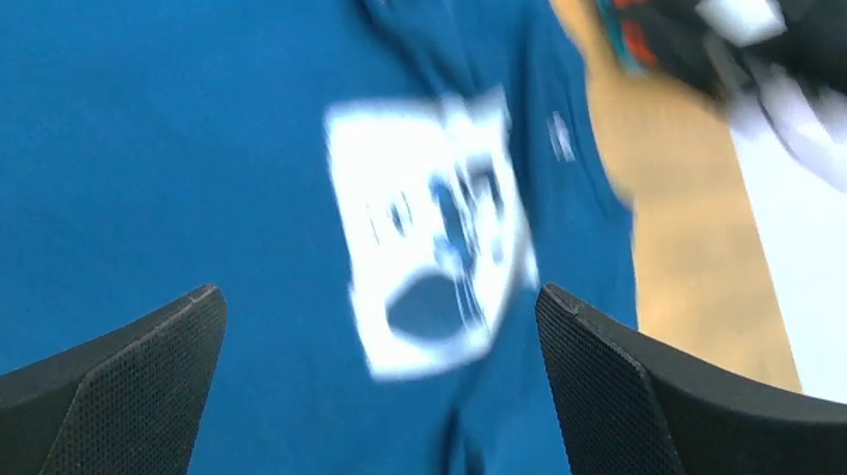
Does the TCP fall short of the navy shirt at (x=342, y=149) after 30 cm along its heading?
a. Yes
b. No
Answer: b
How much left-right adjustment before the fingers are lined up with the navy shirt at (x=342, y=149)?
a. 3.3 cm left
b. 3.3 cm right
Answer: a
